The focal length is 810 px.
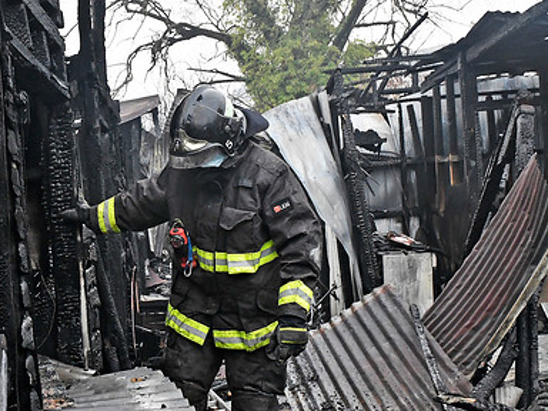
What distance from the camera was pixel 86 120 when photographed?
709 centimetres

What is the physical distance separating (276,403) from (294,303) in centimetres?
63

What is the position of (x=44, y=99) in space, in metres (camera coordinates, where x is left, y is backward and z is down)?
(1.65, -5.74, -0.78)

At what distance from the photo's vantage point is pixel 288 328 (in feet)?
15.2

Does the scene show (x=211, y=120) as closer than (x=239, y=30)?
Yes

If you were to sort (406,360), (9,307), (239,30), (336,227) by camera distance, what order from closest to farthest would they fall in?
(9,307) < (406,360) < (336,227) < (239,30)

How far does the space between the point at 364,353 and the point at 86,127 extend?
3.12 metres

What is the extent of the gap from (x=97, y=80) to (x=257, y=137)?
253 cm

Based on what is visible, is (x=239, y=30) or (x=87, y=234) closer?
(x=87, y=234)

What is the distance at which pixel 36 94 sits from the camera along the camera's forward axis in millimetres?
5754

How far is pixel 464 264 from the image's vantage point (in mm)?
6283

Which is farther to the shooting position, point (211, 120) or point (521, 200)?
point (521, 200)

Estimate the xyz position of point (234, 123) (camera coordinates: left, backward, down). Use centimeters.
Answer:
(24, -480, -48)

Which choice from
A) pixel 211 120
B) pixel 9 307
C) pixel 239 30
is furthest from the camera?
pixel 239 30

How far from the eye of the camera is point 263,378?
477cm

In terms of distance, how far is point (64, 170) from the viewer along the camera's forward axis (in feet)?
18.3

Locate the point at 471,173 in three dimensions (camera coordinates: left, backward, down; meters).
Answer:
(-2.50, -11.11, -0.40)

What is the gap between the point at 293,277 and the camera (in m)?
4.70

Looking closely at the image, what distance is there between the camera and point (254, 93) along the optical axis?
23.5 metres

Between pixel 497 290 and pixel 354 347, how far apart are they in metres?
1.05

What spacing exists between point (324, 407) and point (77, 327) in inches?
74.5

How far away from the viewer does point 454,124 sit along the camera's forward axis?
12.2 m

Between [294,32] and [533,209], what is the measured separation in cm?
1915
